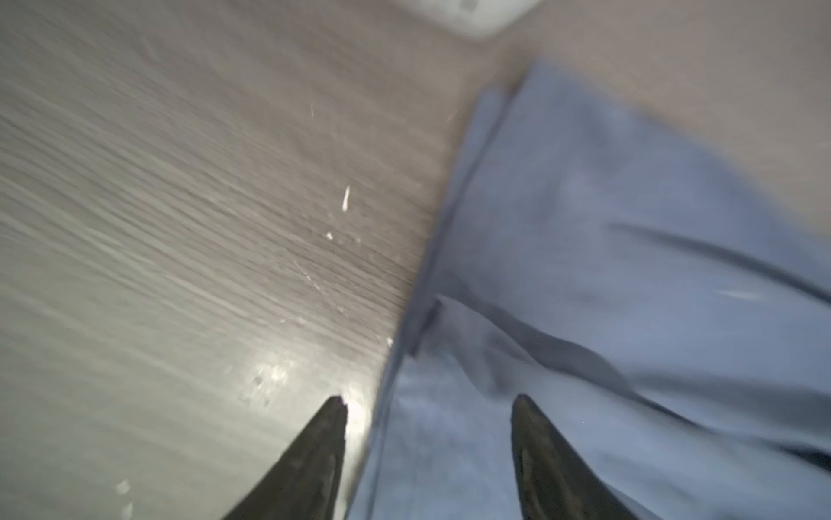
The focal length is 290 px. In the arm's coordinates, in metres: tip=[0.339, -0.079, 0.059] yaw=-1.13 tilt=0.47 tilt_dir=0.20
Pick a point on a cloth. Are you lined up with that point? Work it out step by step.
Cloth: pixel (619, 289)
Spot straight below the gripper: (407, 359)
Gap right in the image: about 0.110 m
Gap up in the image: about 0.031 m
Image right, in the arm's axes = (cos(yaw), sin(yaw)) = (cos(-1.13), sin(-1.13)) = (0.427, -0.904)
Image up, in the arm's axes = (-sin(yaw), cos(yaw)) = (0.904, 0.427)
Move = gap right * image right + gap up * image up = 0.110 * (0.427, -0.904) + 0.031 * (0.904, 0.427) = (0.075, -0.086) m
Goal = tip + move = (0.339, -0.079) + (0.075, -0.086) = (0.414, -0.165) m
Distance to move = sqrt(0.075^2 + (-0.086)^2) = 0.114 m
Lined up (within 0.02 m)? 0.114 >= 0.02, so no
